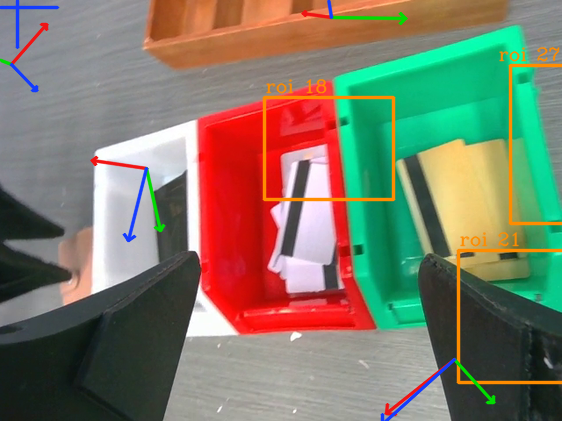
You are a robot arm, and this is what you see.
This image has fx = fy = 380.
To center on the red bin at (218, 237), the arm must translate left.
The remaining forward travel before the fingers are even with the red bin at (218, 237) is 4 inches.
